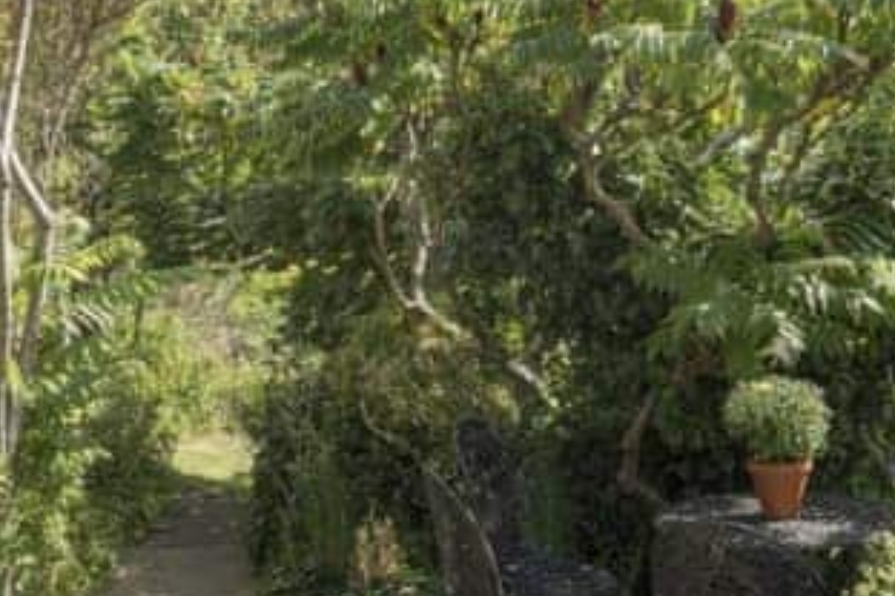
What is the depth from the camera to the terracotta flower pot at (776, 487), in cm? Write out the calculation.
Opposite edges: (747, 470), (813, 470)
True size parallel to the image plane ≈ 23.6 cm
Size in pixels = 813 - 747 = 66 px
Focal length ≈ 1470 px
Distance = focal length * true size / size in pixels = 1470 * 23.6 / 66 = 525.6 cm
